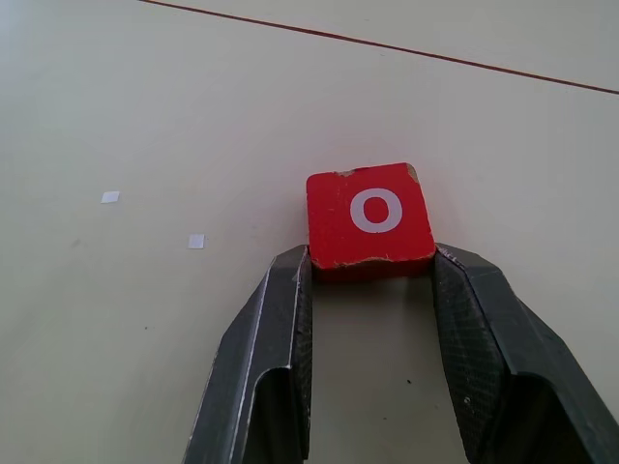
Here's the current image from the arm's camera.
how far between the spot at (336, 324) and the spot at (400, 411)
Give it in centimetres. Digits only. 2.3
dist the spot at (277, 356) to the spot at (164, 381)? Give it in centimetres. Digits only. 4.4
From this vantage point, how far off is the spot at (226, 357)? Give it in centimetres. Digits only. 6.4
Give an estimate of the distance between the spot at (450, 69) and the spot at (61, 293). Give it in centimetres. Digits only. 14.8
